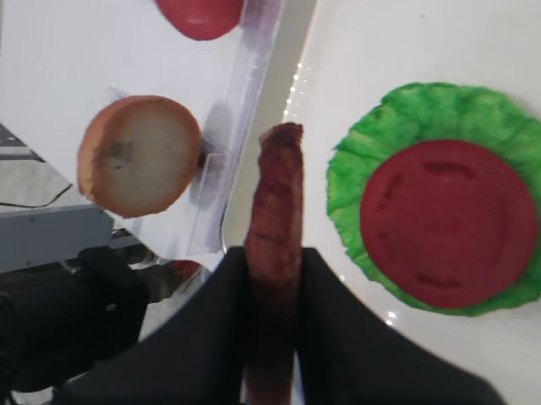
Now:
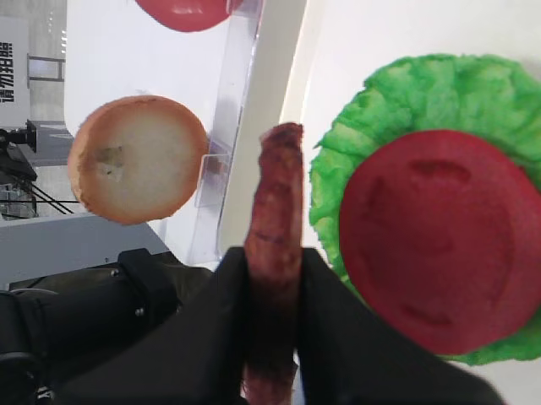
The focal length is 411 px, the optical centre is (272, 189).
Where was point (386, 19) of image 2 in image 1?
[389, 48]
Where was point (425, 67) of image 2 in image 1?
[432, 91]
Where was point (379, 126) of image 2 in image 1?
[391, 134]
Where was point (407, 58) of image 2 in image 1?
[417, 83]
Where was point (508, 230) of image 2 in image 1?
[503, 213]
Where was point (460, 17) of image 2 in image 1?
[453, 53]
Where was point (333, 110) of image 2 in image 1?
[336, 118]
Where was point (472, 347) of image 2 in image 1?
[476, 302]
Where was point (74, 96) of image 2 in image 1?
[16, 87]
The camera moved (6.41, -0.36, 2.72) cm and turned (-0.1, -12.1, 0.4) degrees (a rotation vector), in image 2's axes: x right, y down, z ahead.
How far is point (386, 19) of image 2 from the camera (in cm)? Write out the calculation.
Match in image 1: (389, 48)
Lens distortion: small
With the camera's turn undone = (389, 48) rotated by (0.1, 12.1, -0.4) degrees = (489, 33)
Parallax in x = 489 - 386 = 103 px
Pixels from centre = 489 - 272 = 217 px
Depth = (focal length · move right - pixels from centre · move ahead) / parallax = (411 · 6.41 - 217 · 2.72) / 103 = (2634.51 - 590.24) / 103 = 2044.27 / 103 = 19.8 cm
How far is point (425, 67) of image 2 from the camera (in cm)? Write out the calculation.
Match in image 1: (432, 91)
Lens distortion: small
With the camera's turn undone = (432, 91) rotated by (0.1, 12.1, -0.4) degrees = (542, 77)
Parallax in x = 542 - 425 = 117 px
Pixels from centre = 542 - 272 = 270 px
Depth = (focal length · move right - pixels from centre · move ahead) / parallax = (411 · 6.41 - 270 · 2.72) / 117 = (2634.51 - 734.4) / 117 = 1900.11 / 117 = 16.2 cm
